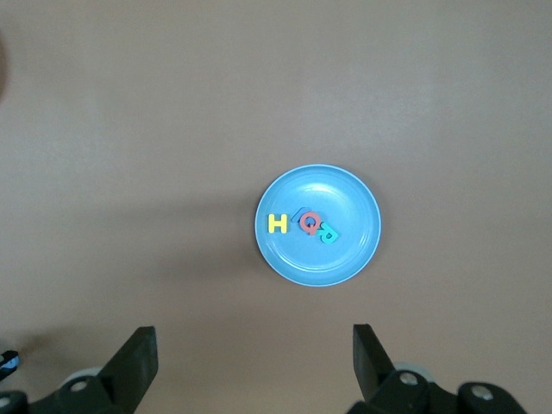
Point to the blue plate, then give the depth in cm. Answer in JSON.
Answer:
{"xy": [353, 251], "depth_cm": 54.2}

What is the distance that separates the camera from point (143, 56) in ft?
1.744

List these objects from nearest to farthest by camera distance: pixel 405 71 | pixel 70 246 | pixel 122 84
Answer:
pixel 405 71 → pixel 122 84 → pixel 70 246

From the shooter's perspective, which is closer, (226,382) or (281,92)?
(281,92)

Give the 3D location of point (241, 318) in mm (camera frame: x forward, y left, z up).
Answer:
(586, 63, -194)

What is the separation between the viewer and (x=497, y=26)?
0.488 meters

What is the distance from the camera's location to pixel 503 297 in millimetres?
545

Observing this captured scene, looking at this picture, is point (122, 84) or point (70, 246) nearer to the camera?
point (122, 84)

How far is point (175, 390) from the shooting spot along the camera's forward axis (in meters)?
0.616

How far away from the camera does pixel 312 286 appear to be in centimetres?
56.7

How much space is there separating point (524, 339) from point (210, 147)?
24.16 inches

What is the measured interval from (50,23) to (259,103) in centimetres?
36.3

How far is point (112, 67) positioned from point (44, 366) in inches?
22.29

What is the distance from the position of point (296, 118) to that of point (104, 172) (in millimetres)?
335

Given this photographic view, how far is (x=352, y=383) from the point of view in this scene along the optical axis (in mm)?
588

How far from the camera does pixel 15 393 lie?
100 mm

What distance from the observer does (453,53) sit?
49.8cm

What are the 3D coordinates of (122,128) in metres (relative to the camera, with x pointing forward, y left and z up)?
(0.551, 0.257, 0.132)
